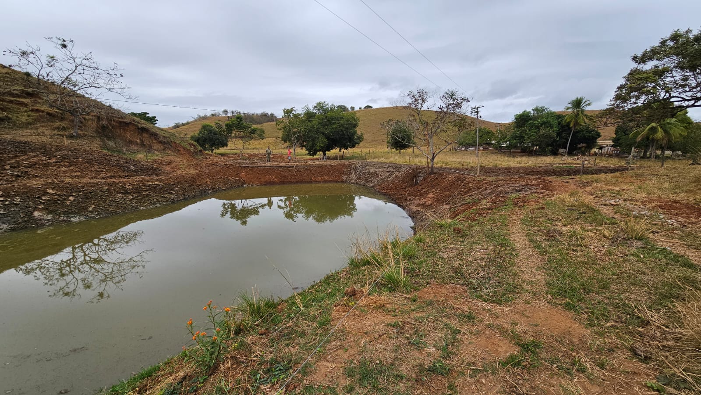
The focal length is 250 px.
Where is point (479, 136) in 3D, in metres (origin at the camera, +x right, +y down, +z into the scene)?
(20.74, -9.79, 40.44)

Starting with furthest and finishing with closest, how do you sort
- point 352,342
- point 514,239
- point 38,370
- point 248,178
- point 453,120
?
1. point 248,178
2. point 453,120
3. point 514,239
4. point 38,370
5. point 352,342

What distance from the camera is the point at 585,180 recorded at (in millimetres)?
9555

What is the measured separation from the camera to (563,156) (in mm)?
29219

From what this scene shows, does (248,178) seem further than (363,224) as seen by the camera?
Yes

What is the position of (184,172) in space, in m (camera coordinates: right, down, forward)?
(-10.50, -1.59, 15.94)

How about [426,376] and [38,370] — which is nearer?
[426,376]

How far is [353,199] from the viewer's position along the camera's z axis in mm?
13820

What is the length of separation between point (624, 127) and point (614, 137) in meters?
34.6

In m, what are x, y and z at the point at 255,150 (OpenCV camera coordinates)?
(-13.90, -6.80, 36.81)

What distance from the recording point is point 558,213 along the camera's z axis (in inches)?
229

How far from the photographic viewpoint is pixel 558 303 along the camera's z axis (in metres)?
2.84

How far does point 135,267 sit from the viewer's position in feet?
18.3

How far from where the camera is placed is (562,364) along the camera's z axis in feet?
6.65

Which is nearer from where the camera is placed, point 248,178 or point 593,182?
point 593,182

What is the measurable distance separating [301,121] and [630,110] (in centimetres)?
2231

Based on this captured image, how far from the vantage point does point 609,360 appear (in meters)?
2.01

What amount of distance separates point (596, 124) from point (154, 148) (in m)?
29.3

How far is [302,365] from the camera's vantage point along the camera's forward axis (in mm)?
2264

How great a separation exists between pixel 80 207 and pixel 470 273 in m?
12.4

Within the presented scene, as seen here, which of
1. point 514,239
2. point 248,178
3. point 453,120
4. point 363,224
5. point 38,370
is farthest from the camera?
point 248,178

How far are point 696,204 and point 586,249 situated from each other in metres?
3.64

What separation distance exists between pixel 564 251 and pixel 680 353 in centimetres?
234
